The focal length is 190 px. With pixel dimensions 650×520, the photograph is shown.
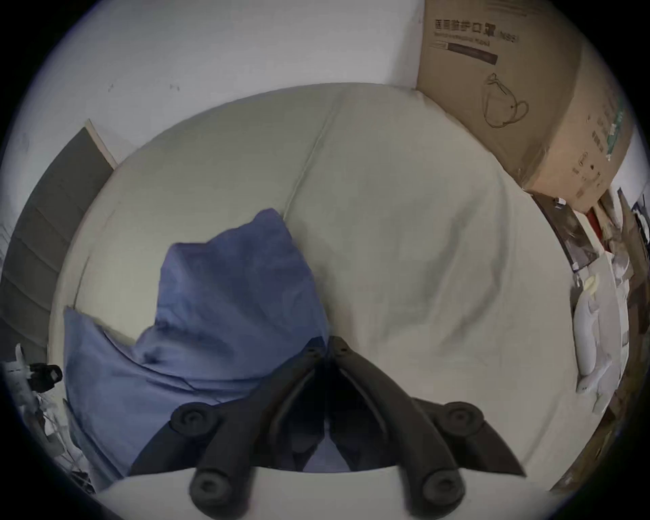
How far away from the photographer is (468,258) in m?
0.157

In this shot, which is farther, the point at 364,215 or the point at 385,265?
the point at 364,215

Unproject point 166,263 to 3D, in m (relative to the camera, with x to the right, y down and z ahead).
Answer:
(-0.184, 0.003, 0.175)

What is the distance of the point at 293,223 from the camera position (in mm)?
187

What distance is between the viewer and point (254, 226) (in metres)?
0.184

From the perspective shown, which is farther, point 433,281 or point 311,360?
point 433,281

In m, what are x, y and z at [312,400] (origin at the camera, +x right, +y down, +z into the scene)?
(-0.005, 0.063, 0.071)

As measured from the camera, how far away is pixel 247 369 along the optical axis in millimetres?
126

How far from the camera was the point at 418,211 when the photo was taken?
18.6 centimetres

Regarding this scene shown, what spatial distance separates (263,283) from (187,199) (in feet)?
0.653

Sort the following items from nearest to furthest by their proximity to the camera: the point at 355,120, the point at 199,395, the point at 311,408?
the point at 311,408, the point at 199,395, the point at 355,120

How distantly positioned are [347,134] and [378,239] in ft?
0.686

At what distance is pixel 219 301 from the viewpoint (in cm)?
15.0

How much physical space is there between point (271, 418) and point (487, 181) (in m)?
0.359

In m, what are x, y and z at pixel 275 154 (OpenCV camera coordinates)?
(-0.073, -0.156, 0.251)

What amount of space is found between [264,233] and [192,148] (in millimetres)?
359

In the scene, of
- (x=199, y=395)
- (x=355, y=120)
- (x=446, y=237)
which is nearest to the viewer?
(x=199, y=395)

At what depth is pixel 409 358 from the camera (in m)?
0.124

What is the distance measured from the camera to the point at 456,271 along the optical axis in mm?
152

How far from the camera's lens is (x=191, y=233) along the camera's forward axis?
19.5 centimetres

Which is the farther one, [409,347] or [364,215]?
[364,215]

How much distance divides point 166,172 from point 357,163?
0.386m

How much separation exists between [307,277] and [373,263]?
0.057 meters
